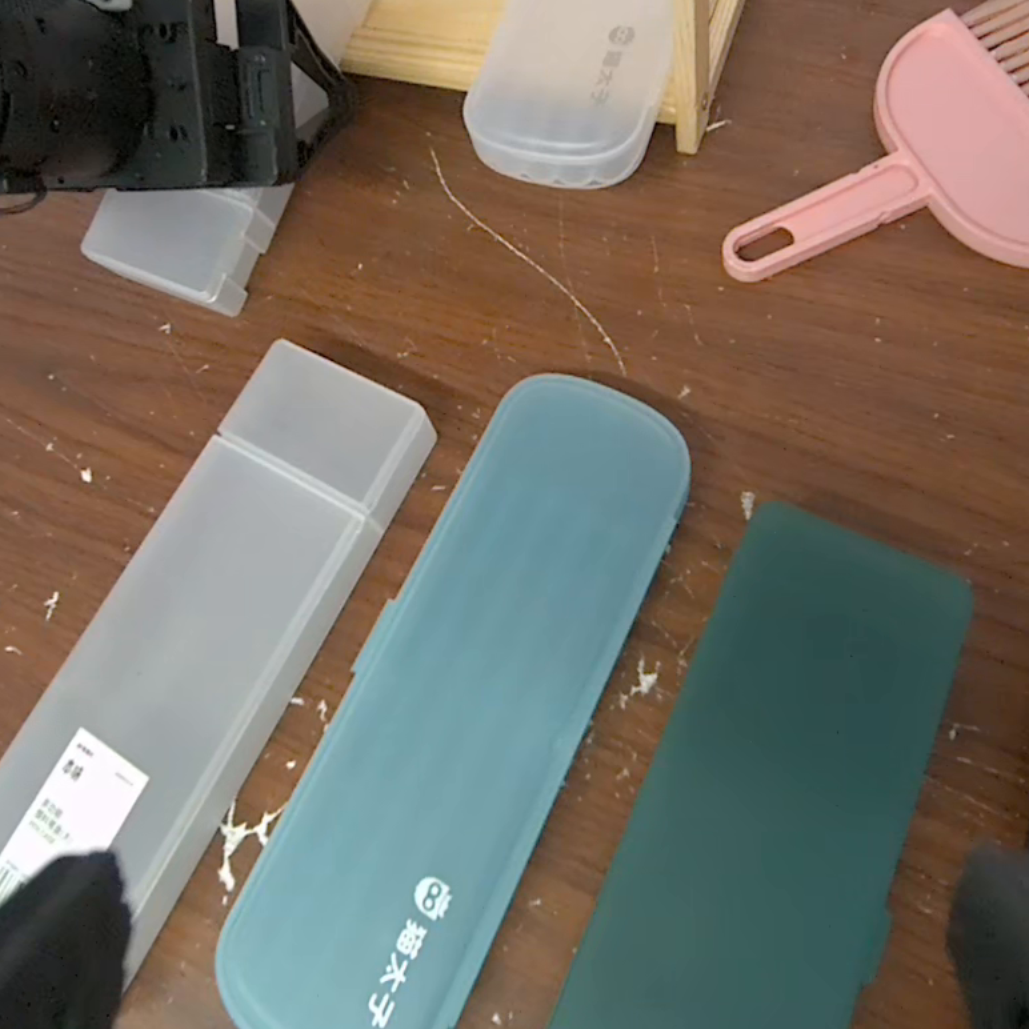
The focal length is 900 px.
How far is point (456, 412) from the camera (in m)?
0.361
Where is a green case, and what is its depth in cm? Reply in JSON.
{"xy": [733, 941], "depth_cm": 24.7}
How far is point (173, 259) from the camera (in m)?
0.374
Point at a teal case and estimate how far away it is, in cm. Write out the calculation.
Location: (369, 908)
Edges: (349, 688), (557, 787)
Size in the image = sqrt((557 - 349)**2 + (787 - 688)**2) = 230 px
Actual size ~ 7.6 cm
Distance from the camera = focal length * actual size / size in the image = 900 * 7.6 / 230 = 29.7 cm
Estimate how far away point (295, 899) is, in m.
0.278
